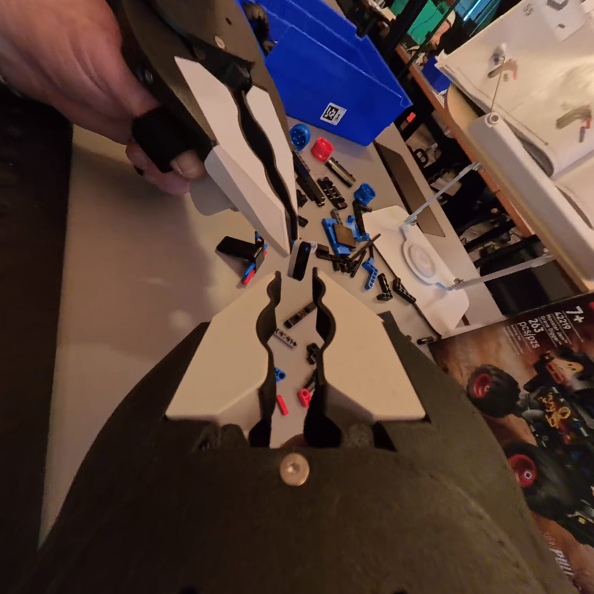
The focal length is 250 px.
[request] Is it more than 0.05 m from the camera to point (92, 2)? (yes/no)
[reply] Yes
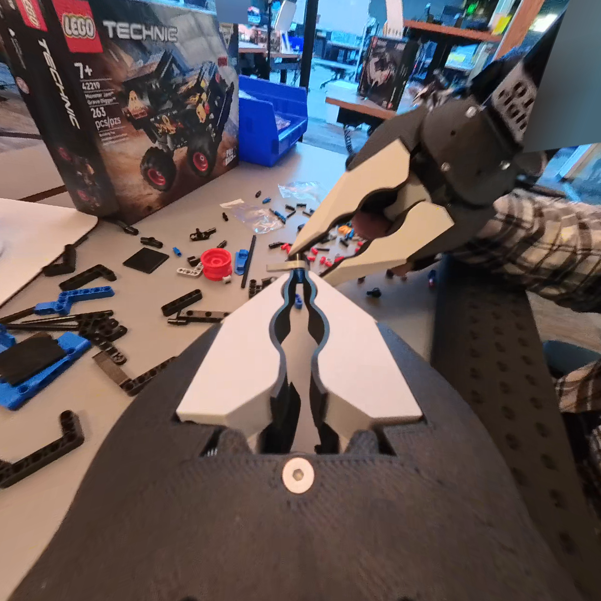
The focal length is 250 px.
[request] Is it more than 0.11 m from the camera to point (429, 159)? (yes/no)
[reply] Yes
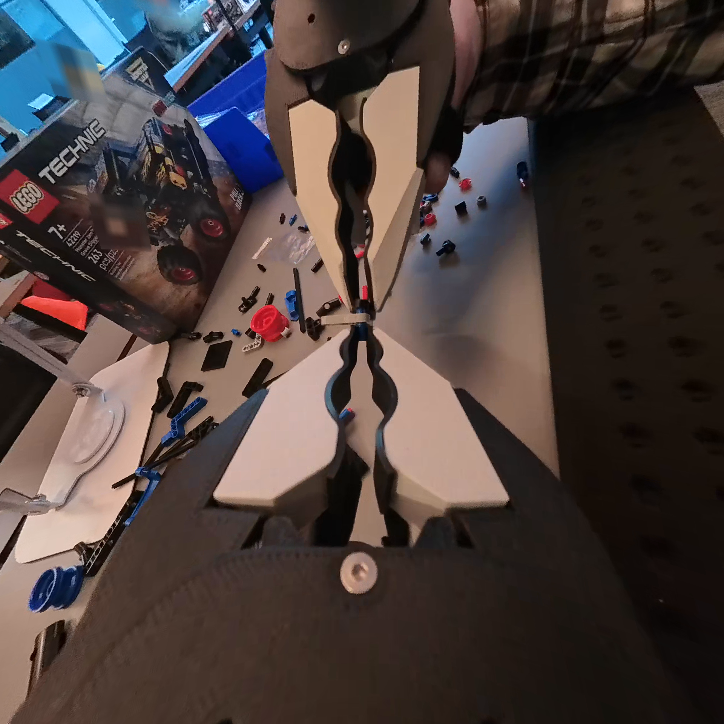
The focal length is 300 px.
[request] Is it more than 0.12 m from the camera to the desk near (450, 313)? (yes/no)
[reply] Yes
